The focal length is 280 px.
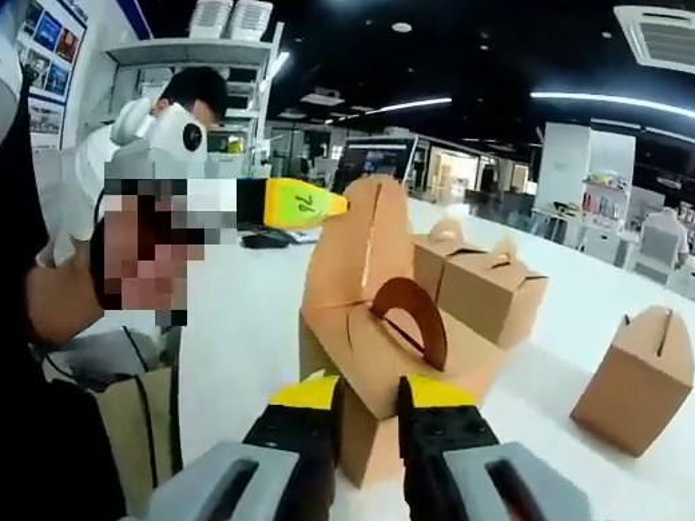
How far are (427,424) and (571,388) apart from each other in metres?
0.255

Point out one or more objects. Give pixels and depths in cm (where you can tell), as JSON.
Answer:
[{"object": "single box", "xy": [636, 378]}, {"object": "open brown paper box", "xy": [398, 352], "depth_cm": 13.6}, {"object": "white table", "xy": [246, 337], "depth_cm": 27.3}]

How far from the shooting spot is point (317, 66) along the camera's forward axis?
3.791 meters

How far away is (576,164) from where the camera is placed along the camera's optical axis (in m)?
3.329

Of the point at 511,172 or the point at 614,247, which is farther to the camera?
the point at 511,172

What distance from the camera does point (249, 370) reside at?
228 mm

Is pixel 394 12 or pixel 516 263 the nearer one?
pixel 516 263

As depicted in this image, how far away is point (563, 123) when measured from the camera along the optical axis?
11.278 feet

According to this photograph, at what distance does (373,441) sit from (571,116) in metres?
5.366

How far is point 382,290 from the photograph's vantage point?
0.165m

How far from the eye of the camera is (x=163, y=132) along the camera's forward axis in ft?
0.492

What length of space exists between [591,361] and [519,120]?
555.4 cm

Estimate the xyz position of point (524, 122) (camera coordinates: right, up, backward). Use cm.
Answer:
(328.5, 258.4, -405.1)

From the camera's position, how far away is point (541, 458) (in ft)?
0.439

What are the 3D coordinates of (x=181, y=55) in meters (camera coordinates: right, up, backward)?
(-1.402, 1.612, -1.523)

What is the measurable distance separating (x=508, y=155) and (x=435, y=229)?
5551 millimetres

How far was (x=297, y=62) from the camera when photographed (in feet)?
12.061

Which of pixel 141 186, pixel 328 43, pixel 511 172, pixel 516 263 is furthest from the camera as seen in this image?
pixel 511 172
